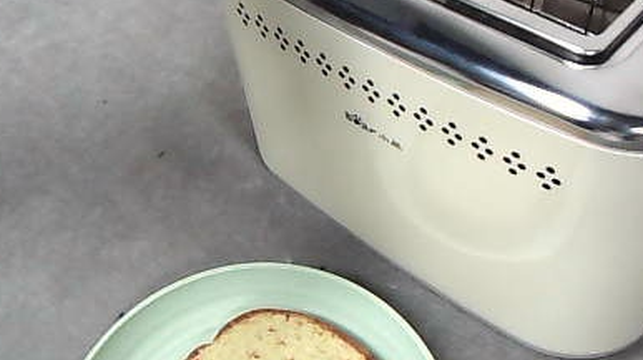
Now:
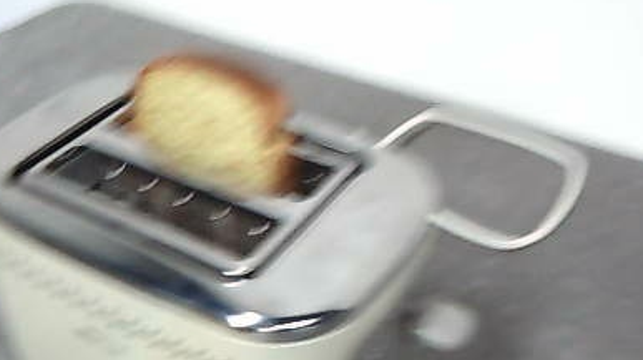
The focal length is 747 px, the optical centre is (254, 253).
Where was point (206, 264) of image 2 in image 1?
[536, 40]
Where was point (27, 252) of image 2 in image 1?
[293, 18]
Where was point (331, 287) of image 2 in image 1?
out of view
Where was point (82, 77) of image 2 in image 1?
out of view
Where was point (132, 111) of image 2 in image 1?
out of view
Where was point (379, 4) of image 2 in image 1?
out of view
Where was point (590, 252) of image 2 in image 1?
out of view
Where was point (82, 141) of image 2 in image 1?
out of view
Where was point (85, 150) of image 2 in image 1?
out of view
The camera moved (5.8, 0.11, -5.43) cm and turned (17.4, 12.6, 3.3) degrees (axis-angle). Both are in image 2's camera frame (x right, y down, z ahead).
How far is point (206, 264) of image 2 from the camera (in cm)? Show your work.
Same point in image 1: (536, 40)
Lens distortion: small
Corrected for the turn = (536, 40) rotated by (-17.4, -12.6, -3.3) degrees = (347, 268)
Shift in x = 347 − 206 = 141 px
Pixels from centre = 347 − 254 = 93 px
Depth = (focal length × move right − pixels from centre × move ahead) ÷ shift = (747 × 5.8 − 93 × (-5.43)) ÷ 141 = (4332.6 − (-504.99)) ÷ 141 = 4837.59 ÷ 141 = 34.3 cm
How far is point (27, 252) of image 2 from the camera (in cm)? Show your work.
Same point in image 1: (293, 18)
Lens distortion: small
Corrected for the turn = (293, 18) rotated by (-17.4, -12.6, -3.3) degrees = (122, 254)
Shift in x = 122 − 27 = 95 px
Pixels from centre = 122 − 254 = -132 px
Depth = (focal length × move right − pixels from centre × move ahead) ÷ shift = (747 × 5.8 − (-132) × (-5.43)) ÷ 95 = (4332.6 − 716.76) ÷ 95 = 3615.84 ÷ 95 = 38.1 cm
